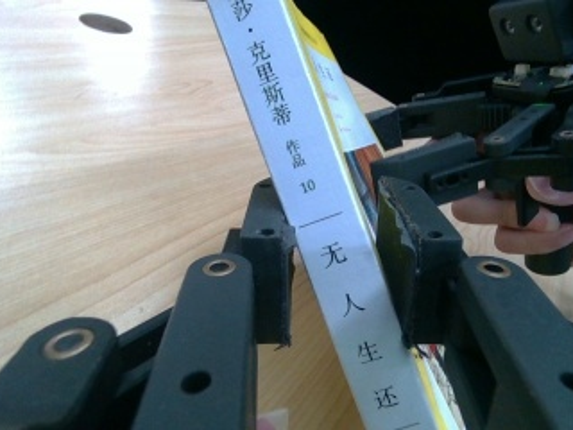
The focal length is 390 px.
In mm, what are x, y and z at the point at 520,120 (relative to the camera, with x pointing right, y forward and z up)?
(97, 156, 39)

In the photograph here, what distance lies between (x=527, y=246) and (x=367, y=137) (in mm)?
111

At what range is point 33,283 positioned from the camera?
0.177m

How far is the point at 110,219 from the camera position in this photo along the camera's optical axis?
0.712 feet

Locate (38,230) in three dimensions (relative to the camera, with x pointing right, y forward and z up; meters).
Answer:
(-0.122, 0.198, -0.008)

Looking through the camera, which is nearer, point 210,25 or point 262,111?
point 262,111

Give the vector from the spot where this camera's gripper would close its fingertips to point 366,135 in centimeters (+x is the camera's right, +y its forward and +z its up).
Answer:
(2.4, 6.5, 3.1)

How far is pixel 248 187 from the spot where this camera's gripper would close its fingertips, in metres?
0.175

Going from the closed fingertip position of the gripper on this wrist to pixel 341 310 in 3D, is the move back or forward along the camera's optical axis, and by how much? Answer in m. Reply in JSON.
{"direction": "back", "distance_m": 0.019}

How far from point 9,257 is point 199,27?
39.6 centimetres

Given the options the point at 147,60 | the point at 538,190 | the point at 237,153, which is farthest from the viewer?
the point at 147,60

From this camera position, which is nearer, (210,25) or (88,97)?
(88,97)

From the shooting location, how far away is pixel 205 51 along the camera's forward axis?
436 mm

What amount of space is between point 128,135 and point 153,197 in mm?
67

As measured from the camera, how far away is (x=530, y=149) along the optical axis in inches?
5.64

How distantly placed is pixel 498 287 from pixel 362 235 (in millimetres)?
31

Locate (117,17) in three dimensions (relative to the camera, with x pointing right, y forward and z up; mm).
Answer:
(-183, 432, 215)

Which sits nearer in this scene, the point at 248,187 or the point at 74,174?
the point at 74,174

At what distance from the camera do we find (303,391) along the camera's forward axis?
177 mm

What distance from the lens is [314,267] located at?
0.089 meters

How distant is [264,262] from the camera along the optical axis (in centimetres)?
8.3

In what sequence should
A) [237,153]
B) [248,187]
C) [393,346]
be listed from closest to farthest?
1. [393,346]
2. [248,187]
3. [237,153]

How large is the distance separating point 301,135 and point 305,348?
0.443 feet

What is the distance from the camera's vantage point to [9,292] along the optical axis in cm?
17.1

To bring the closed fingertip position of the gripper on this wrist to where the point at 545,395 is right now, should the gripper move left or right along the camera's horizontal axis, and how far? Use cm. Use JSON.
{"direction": "right", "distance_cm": 1.9}

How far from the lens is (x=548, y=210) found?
0.187 metres

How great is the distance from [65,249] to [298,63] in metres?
0.160
